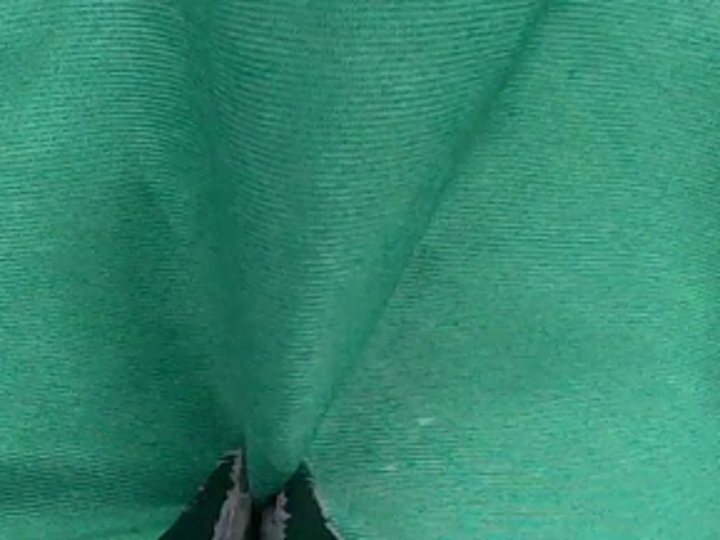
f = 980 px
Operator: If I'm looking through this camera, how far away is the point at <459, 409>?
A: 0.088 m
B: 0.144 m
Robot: B: 0.144 m
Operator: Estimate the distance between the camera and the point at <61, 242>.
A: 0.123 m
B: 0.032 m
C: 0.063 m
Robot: A: 0.123 m
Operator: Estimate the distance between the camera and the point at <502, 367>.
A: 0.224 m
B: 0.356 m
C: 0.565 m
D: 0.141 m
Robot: D: 0.141 m
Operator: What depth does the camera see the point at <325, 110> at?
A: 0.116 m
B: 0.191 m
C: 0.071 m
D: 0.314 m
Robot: A: 0.116 m
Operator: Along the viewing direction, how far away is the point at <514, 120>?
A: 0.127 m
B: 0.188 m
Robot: A: 0.127 m
